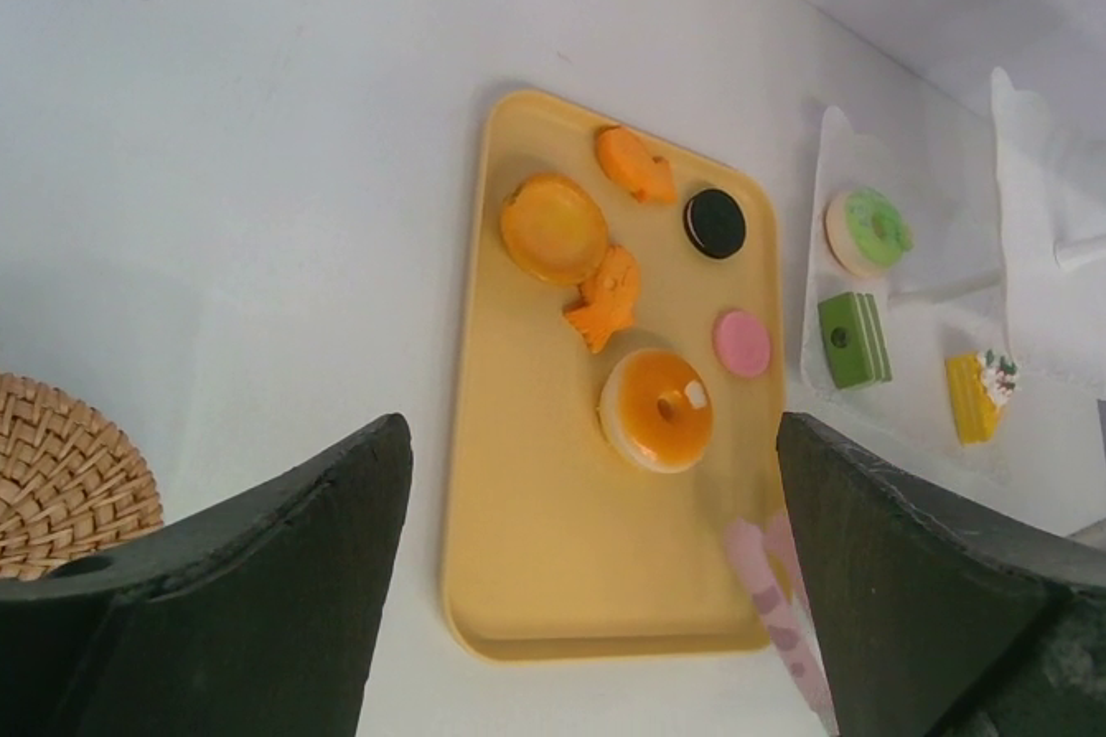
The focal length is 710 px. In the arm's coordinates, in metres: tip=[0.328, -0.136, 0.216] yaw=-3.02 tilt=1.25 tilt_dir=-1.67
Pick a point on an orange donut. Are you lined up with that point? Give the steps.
Orange donut: pixel (653, 403)
Going straight down, the gripper lands at: (344, 501)
Offset right in the image ≈ 0.149 m
Offset up in the image ≈ 0.057 m
Image right, in the arm's axes = (cos(yaw), sin(yaw)) = (cos(-3.02), sin(-3.02)) = (-0.993, -0.121)
Image up, in the arm's axes = (-sin(yaw), cos(yaw)) = (0.121, -0.993)
Move = offset right · image right + offset up · image up = 0.149 · (-0.993, -0.121) + 0.057 · (0.121, -0.993) = (-0.141, -0.075) m
Target = tip + move = (0.328, -0.136) + (-0.141, -0.075) = (0.187, -0.211) m
Distance to move = √((-0.141)² + (-0.075)²) = 0.160 m
Lined up (within 0.02 m)? 0.160 ≥ 0.02, so no
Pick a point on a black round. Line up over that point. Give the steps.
Black round: pixel (717, 230)
Going straight down, the gripper lands at: (344, 501)
Offset right in the image ≈ 0.217 m
Offset up in the image ≈ 0.185 m
Image right, in the arm's axes = (cos(yaw), sin(yaw)) = (cos(-3.02), sin(-3.02)) = (-0.993, -0.121)
Image up, in the arm's axes = (-sin(yaw), cos(yaw)) = (0.121, -0.993)
Move = offset right · image right + offset up · image up = 0.217 · (-0.993, -0.121) + 0.185 · (0.121, -0.993) = (-0.193, -0.210) m
Target = tip + move = (0.328, -0.136) + (-0.193, -0.210) = (0.135, -0.346) m
Distance to move = √((-0.193)² + (-0.210)²) = 0.285 m
Already lined up (within 0.02 m)? 0.285 ≥ 0.02, so no
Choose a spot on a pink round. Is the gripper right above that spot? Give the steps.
Pink round: pixel (740, 333)
Going straight down, the gripper lands at: (344, 501)
Offset right in the image ≈ 0.238 m
Offset up in the image ≈ 0.118 m
Image right, in the arm's axes = (cos(yaw), sin(yaw)) = (cos(-3.02), sin(-3.02)) = (-0.993, -0.121)
Image up, in the arm's axes = (-sin(yaw), cos(yaw)) = (0.121, -0.993)
Move = offset right · image right + offset up · image up = 0.238 · (-0.993, -0.121) + 0.118 · (0.121, -0.993) = (-0.222, -0.146) m
Target = tip + move = (0.328, -0.136) + (-0.222, -0.146) = (0.106, -0.282) m
Distance to move = √((-0.222)² + (-0.146)²) = 0.266 m
Lined up (within 0.02 m)? 0.266 ≥ 0.02, so no
